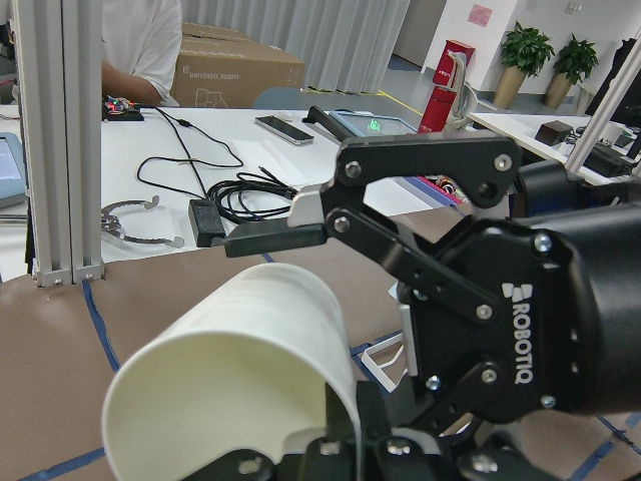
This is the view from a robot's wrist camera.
- Estimate depth: point column 21, row 94. In mm, please. Use a full sentence.
- The z-distance from the camera to point column 21, row 94 is 393 millimetres.
- How far does point column 87, row 224 sit from point column 511, row 321, in mm? Use a full sentence.
- Point column 87, row 224 lies at a distance from point column 511, row 321 of about 454 millimetres.
- I'd like to know how much farther point column 142, row 69 is than point column 87, row 224 from where the camera is. In mm, please. Use a full sentence.
- Point column 142, row 69 is farther from the camera than point column 87, row 224 by 917 millimetres.
